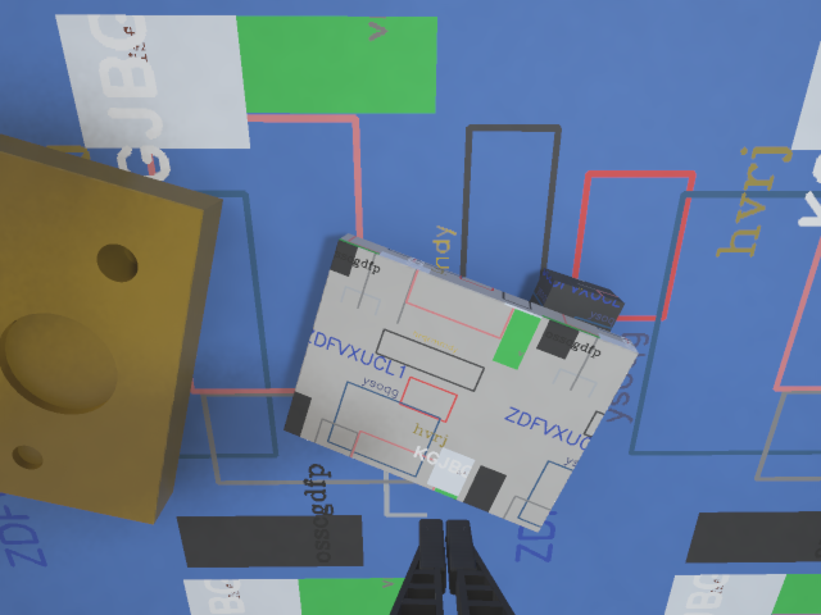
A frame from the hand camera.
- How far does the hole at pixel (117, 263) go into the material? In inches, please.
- 0.8 inches
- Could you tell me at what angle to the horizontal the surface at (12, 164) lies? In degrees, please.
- 0°
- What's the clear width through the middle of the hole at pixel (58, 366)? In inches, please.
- 1.9 inches
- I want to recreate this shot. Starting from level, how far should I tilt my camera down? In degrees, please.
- 68°
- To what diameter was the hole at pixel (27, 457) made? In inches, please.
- 0.5 inches
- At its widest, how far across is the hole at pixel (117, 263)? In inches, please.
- 0.6 inches
